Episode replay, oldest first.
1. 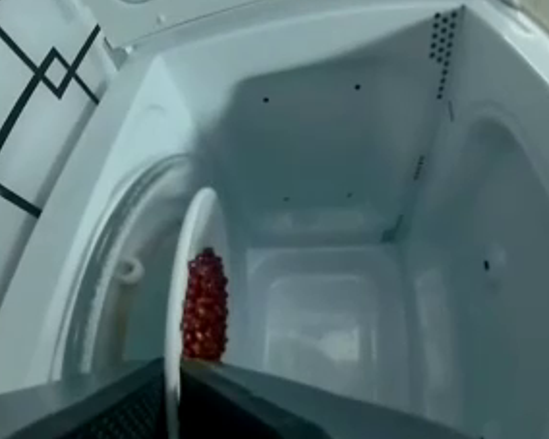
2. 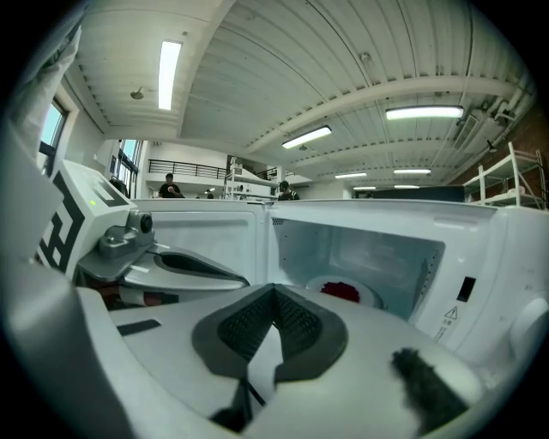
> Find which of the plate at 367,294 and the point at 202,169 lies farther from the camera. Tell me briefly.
The point at 202,169, I'd say.
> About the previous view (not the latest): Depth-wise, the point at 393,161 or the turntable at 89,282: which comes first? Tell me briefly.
Closer: the turntable at 89,282
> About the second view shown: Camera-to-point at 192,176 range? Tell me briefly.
Roughly 476.3 cm.
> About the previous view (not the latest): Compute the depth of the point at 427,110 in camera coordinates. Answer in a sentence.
The depth is 19.2 cm.
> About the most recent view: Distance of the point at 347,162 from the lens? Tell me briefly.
374.7 cm, roughly.
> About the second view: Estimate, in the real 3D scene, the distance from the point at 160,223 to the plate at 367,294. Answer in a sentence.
It's about 44.5 cm.
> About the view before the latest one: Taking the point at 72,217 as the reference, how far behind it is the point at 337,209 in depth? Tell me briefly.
Around 22.0 cm, I think.
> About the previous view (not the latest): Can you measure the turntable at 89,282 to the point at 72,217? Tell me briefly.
About 2.8 cm apart.
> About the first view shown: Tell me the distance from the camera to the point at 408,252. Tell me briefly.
About 30.7 cm from the camera.
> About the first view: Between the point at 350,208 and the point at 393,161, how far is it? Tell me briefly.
About 8.0 cm apart.
